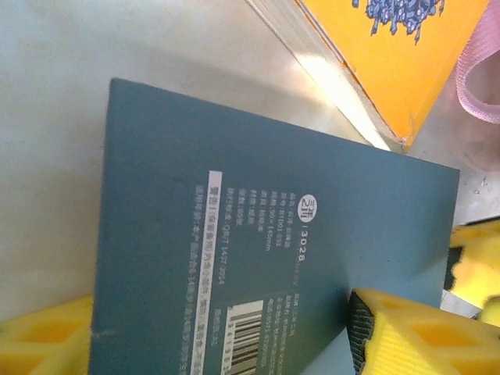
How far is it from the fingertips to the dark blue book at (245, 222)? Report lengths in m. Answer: That's about 0.040 m.
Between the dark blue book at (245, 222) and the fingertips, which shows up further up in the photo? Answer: In the photo, the dark blue book at (245, 222) appears further up.
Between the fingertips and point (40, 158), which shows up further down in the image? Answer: The fingertips are further down in the image.
